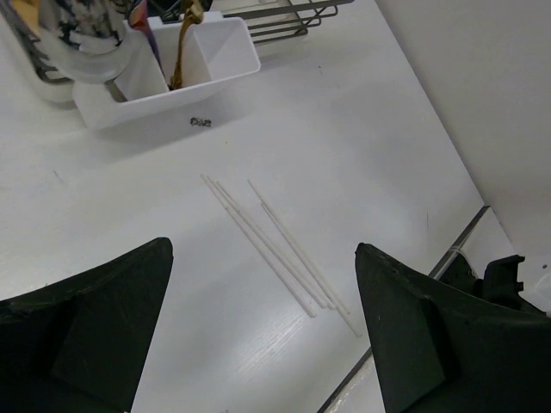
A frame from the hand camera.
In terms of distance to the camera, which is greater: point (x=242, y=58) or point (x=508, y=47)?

point (x=508, y=47)

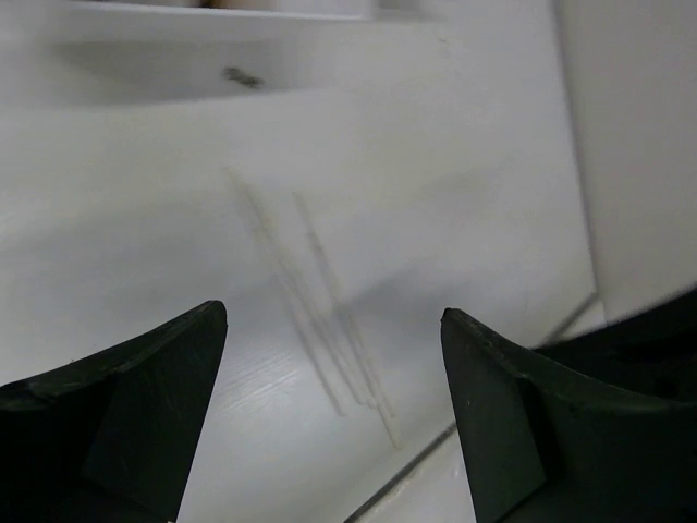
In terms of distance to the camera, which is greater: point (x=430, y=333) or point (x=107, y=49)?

point (x=430, y=333)

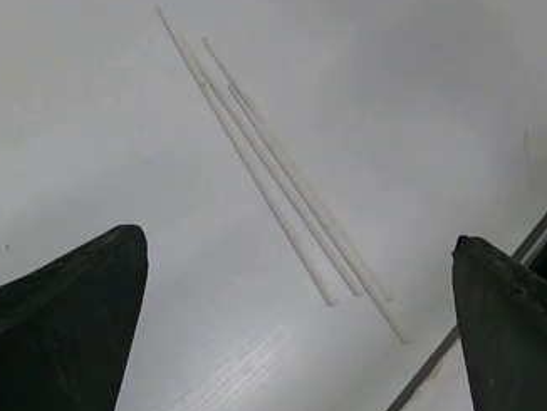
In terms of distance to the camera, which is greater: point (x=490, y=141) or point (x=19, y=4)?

point (x=490, y=141)

